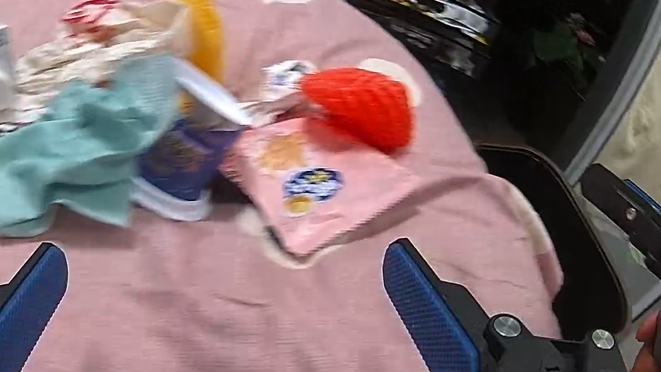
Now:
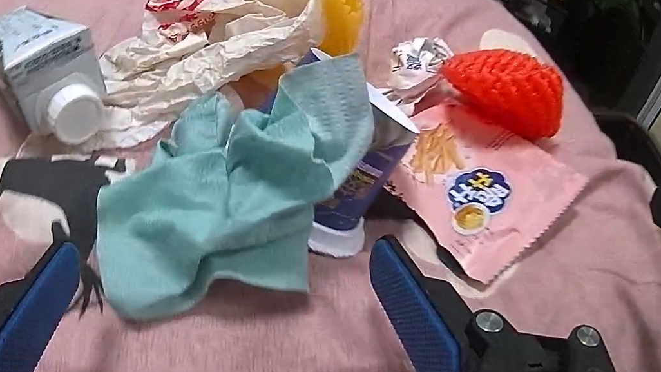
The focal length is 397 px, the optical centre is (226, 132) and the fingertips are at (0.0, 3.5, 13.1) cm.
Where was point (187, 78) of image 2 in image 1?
[76, 73]
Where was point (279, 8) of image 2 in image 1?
[158, 25]
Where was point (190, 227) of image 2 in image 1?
[45, 167]
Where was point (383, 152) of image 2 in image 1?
[205, 134]
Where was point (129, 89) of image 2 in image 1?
[35, 80]
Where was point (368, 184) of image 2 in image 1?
[196, 160]
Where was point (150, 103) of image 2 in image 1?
[47, 91]
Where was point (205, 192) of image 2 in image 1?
[62, 146]
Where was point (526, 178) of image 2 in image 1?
[360, 176]
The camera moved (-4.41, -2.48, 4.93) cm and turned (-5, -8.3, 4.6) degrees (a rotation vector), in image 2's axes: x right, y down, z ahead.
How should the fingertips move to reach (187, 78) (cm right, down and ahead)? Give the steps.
Match in image 1: (76, 73)
Lens distortion: too large to triangulate
Depth by eye ≈ 19.5 cm
Right of the camera = (x − centre x) × depth ÷ focal length = (187 − 226) × 19.5 ÷ 397 = -1.9 cm
Down from the camera = (y − centre y) × depth ÷ focal length = (78 − 132) × 19.5 ÷ 397 = -2.7 cm
From the fingertips = (right, down, depth) − fingertips = (-1.9, -2.7, 19.5) − (0.0, 3.5, 13.1) = (-1.9, -6.2, 6.4) cm
Between the fingers? no
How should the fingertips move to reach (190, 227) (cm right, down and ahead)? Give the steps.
Match in image 1: (45, 167)
Lens distortion: large, but it mostly cancels out here
Without the rotation = (45, 167) rotated by (5, 8.3, -4.6) degrees = (113, 143)
Shift in y = 143 − 227 = -84 px
Pixels from centre = 143 − 132 = 11 px
Depth = (focal length × move down − pixels from centre × move ahead) ÷ shift = (397 × (-2.48) − 11 × 4.93) ÷ (-84) = (-984.56 − 54.23) ÷ (-84) = -1038.79 ÷ (-84) = 12.4 cm
Right of the camera = (x − centre x) × depth ÷ focal length = (190 − 226) × 12.4 ÷ 397 = -1.1 cm
Down from the camera = (y − centre y) × depth ÷ focal length = (227 − 132) × 12.4 ÷ 397 = 3.0 cm
From the fingertips = (right, down, depth) − fingertips = (-1.1, 3.0, 12.4) − (0.0, 3.5, 13.1) = (-1.1, -0.5, -0.7) cm
Between the fingers? yes
